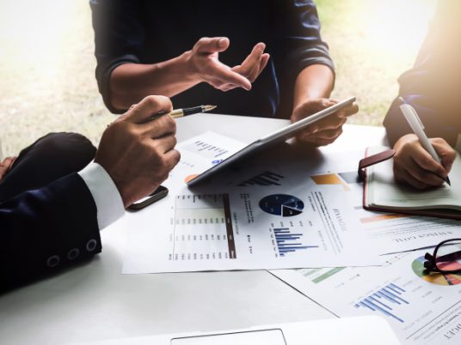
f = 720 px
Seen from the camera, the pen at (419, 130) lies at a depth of 37.9 inches.
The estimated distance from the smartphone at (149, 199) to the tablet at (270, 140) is 6.7 inches.
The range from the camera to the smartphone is 35.2 inches.
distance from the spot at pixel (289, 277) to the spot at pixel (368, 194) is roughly 7.9 inches
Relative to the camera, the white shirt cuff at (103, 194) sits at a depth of 32.2 inches.
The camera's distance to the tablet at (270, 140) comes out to 34.0 inches.
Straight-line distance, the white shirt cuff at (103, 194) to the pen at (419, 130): 17.0 inches.
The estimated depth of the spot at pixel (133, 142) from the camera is 33.5 inches.
